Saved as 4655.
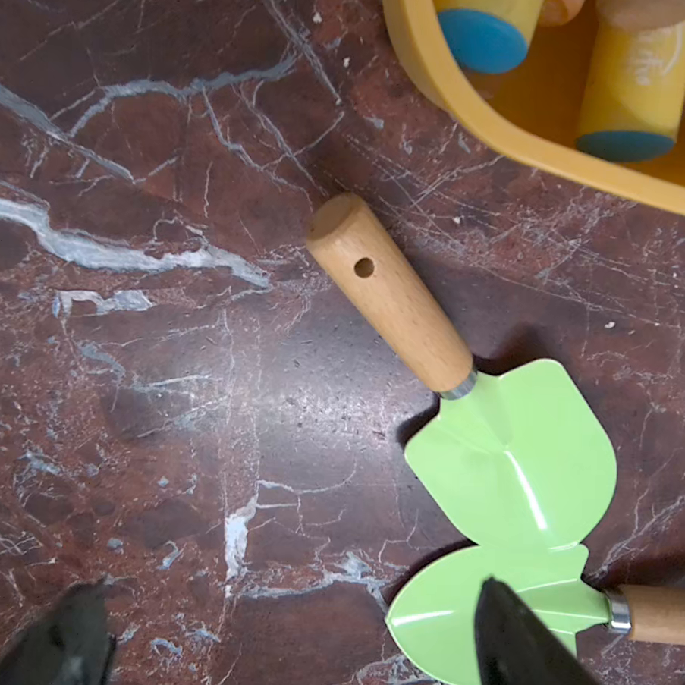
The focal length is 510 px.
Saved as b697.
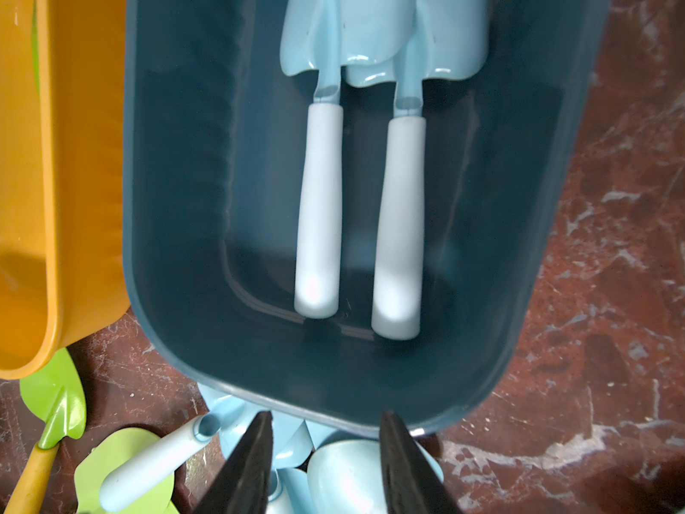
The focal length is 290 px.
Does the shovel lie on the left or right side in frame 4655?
Right.
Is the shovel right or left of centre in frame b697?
Left.
